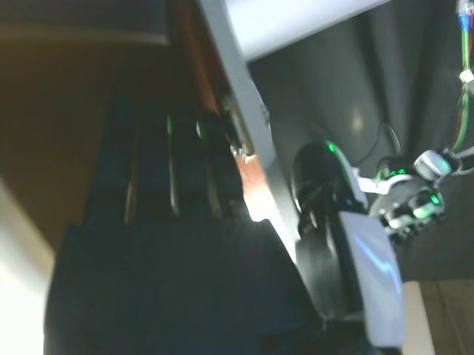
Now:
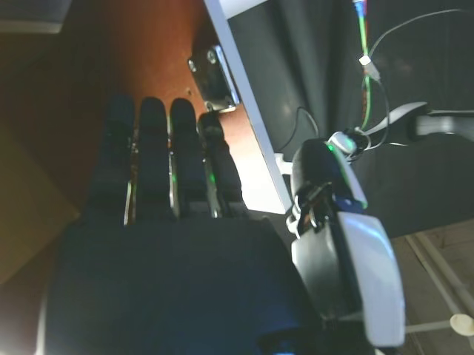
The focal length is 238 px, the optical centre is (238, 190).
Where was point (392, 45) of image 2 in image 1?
out of view
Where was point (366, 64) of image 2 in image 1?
[468, 81]
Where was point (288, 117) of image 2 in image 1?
[363, 131]
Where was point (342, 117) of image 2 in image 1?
[426, 135]
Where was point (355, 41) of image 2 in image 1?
[452, 56]
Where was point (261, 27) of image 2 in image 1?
[346, 39]
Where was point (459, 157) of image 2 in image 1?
out of view
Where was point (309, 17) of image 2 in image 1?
[400, 28]
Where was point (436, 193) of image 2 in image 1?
out of view
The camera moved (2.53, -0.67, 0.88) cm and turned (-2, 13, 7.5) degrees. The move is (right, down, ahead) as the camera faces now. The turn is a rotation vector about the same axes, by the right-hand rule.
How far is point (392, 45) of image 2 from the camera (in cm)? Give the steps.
Match in image 1: out of view, so can't triangulate
Estimated depth: about 69.4 cm
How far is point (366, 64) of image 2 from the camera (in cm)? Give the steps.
Match in image 1: (468, 81)
Lens distortion: too large to triangulate
Estimated depth: about 39.4 cm
